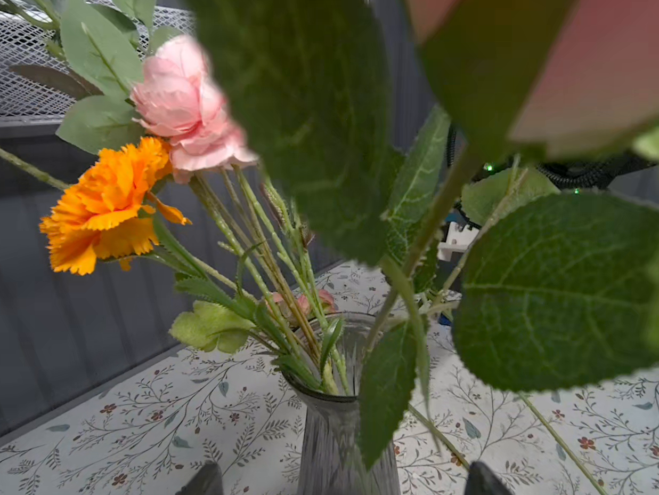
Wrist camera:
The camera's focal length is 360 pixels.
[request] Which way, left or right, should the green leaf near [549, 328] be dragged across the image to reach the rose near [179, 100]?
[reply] Left.
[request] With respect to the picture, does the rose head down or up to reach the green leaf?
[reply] Down.
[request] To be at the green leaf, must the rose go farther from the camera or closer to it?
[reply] Closer.
